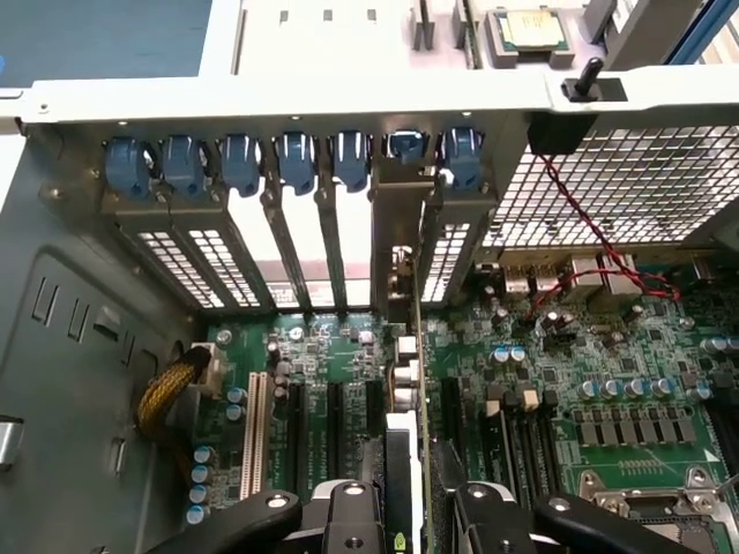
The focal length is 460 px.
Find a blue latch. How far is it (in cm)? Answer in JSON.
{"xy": [239, 164], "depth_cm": 16.0}
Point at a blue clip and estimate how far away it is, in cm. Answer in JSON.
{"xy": [127, 172], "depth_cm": 15.9}
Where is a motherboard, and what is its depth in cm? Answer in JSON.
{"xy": [606, 406], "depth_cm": 24.5}
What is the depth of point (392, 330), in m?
0.263
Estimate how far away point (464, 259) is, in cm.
21.2
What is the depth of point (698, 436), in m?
0.238
